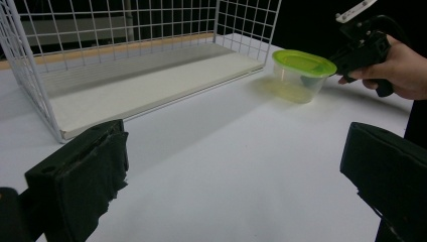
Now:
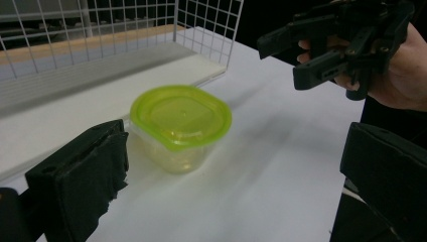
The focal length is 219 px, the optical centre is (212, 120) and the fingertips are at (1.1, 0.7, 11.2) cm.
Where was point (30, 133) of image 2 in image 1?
[97, 104]
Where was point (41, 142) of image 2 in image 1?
[105, 110]
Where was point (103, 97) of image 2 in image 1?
[154, 82]
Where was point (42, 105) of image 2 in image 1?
[105, 85]
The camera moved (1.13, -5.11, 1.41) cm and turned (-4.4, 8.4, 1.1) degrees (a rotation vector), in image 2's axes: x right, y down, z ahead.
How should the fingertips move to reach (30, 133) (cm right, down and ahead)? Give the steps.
Same point in image 1: (97, 104)
Lens distortion: small
Corrected for the turn = (97, 104) rotated by (4.4, -8.4, -1.1) degrees = (50, 87)
Parallax in y = 87 - 133 = -46 px
Pixels from centre = 87 - 120 = -33 px
Depth = (focal length * move down - pixels from centre * move ahead) / parallax = (219 * (-5.11) - (-33) * 1.41) / (-46) = (-1119.09 - (-46.53)) / (-46) = -1072.56 / (-46) = 23.3 cm
Right of the camera: about -19.6 cm
Down from the camera: about 1.4 cm
From the fingertips = (right, down, depth) - fingertips = (-19.6, 1.4, 23.3) - (1.1, 0.7, 11.2) = (-20.7, 0.7, 12.1) cm
Between the fingers? no
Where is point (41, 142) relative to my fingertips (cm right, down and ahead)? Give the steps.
Same point in image 1: (105, 110)
Lens distortion: small
Corrected for the turn = (105, 110) rotated by (4.4, -8.4, -1.1) degrees = (61, 94)
Parallax in y = 94 - 142 = -48 px
Pixels from centre = 94 - 120 = -26 px
Depth = (focal length * move down - pixels from centre * move ahead) / parallax = (219 * (-5.11) - (-26) * 1.41) / (-48) = (-1119.09 - (-36.66)) / (-48) = -1082.43 / (-48) = 22.6 cm
Right of the camera: about -17.9 cm
Down from the camera: about 2.3 cm
From the fingertips = (right, down, depth) - fingertips = (-17.9, 2.3, 22.6) - (1.1, 0.7, 11.2) = (-19.0, 1.6, 11.4) cm
Between the fingers? no
